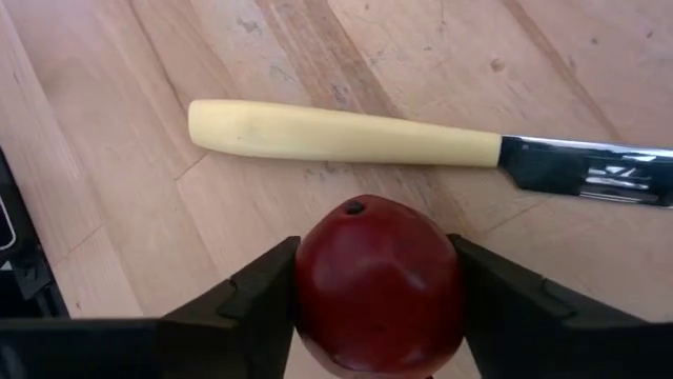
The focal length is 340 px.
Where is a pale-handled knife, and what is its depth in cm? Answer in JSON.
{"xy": [337, 133], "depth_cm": 10.8}
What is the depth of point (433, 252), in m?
0.081
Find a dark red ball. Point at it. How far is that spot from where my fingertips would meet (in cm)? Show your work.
Where the fingertips would meet: pixel (371, 249), depth ≈ 10.9 cm
Dark red ball: pixel (380, 279), depth ≈ 7.5 cm
Ahead = object depth − fingertip depth = 7.5 − 10.9 = -3.4 cm
Right of the fingertips ≈ -0.1 cm
Down from the fingertips ≈ 0.1 cm
Distance = √(ahead² + right² + down²) = √((-3.4)² + (-0.1)² + 0.1²) = 3.4 cm
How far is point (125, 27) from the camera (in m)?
0.152
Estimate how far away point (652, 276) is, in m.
0.092
